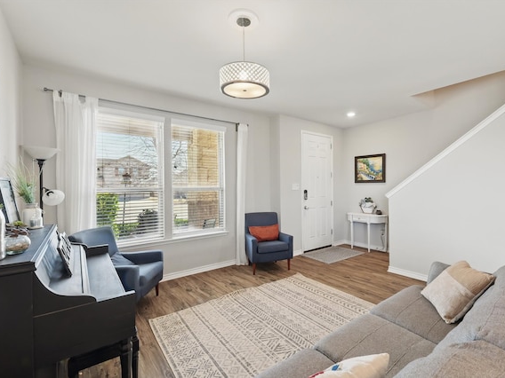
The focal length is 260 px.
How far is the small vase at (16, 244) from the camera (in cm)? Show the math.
Endpoints: (5, 244), (31, 244)
Real size ≈ 12.2 cm
Apparent size = 31 - 5 = 26 px
Depth = focal length * real size / apparent size = 260 * 12.2 / 26 = 122.0 cm
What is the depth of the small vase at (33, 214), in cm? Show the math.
Endpoints: (32, 203), (32, 228)
Real size ≈ 18.9 cm
Apparent size = 228 - 203 = 25 px
Depth = focal length * real size / apparent size = 260 * 18.9 / 25 = 196.6 cm
